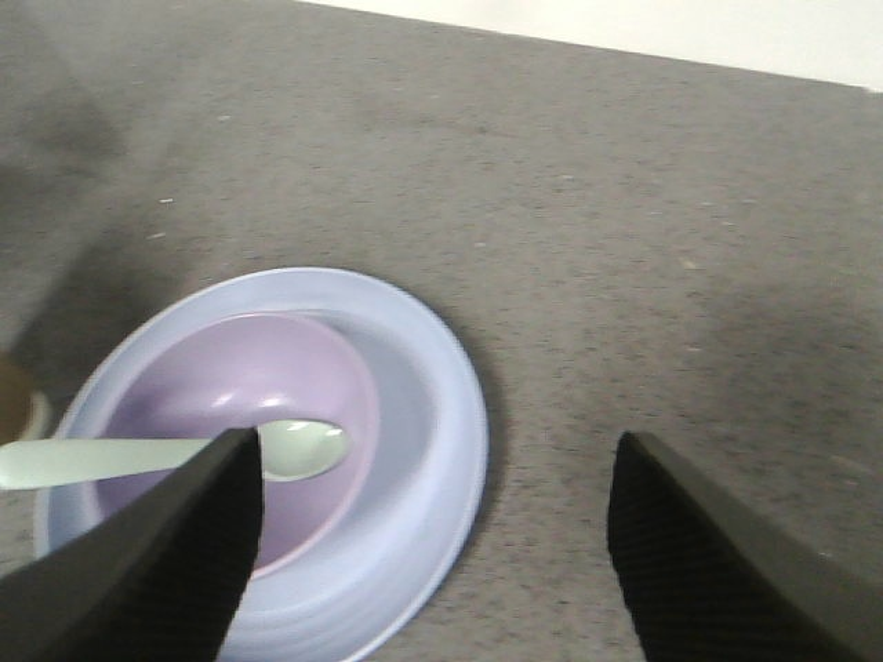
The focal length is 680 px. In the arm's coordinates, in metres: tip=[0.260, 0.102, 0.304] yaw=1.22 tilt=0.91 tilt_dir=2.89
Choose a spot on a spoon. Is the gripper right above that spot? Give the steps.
Spoon: pixel (298, 448)
Going straight down, the gripper lands at: (490, 626)
Offset right in the picture ≈ -0.097 m
Offset up in the picture ≈ 0.083 m
Picture right, in the arm's axes = (cos(yaw), sin(yaw)) = (cos(1.22), sin(1.22)) = (0.344, 0.939)
Picture up, in the arm's axes = (-sin(yaw), cos(yaw)) = (-0.939, 0.344)
Move = offset right × picture right + offset up × picture up = -0.097 × (0.344, 0.939) + 0.083 × (-0.939, 0.344) = (-0.111, -0.063) m
Goal = tip + move = (0.260, 0.102) + (-0.111, -0.063) = (0.149, 0.039) m
Distance to move = √((-0.111)² + (-0.063)²) = 0.128 m
Lined up (within 0.02 m)? 0.128 ≥ 0.02, so no
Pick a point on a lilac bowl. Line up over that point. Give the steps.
Lilac bowl: pixel (255, 368)
Going straight down, the gripper lands at: (490, 626)
Offset right in the picture ≈ -0.124 m
Offset up in the picture ≈ 0.126 m
Picture right, in the arm's axes = (cos(yaw), sin(yaw)) = (cos(1.22), sin(1.22)) = (0.344, 0.939)
Picture up, in the arm's axes = (-sin(yaw), cos(yaw)) = (-0.939, 0.344)
Move = offset right × picture right + offset up × picture up = -0.124 × (0.344, 0.939) + 0.126 × (-0.939, 0.344) = (-0.161, -0.073) m
Goal = tip + move = (0.260, 0.102) + (-0.161, -0.073) = (0.099, 0.029) m
Distance to move = √((-0.161)² + (-0.073)²) = 0.177 m
Lined up to begin with (within 0.02 m)? 0.177 ≥ 0.02, so no
